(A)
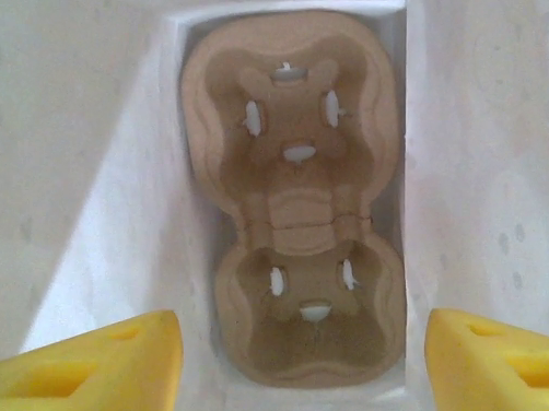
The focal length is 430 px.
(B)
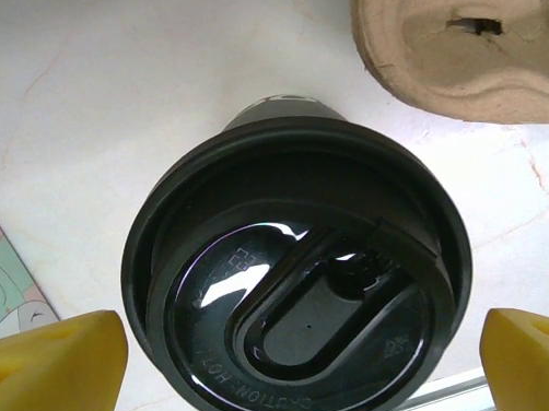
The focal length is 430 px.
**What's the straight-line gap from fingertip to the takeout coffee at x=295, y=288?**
10 millimeters

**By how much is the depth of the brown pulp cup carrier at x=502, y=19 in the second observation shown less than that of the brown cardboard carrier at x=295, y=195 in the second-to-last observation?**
57 millimeters

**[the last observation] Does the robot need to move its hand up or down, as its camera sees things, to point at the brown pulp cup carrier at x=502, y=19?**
Up

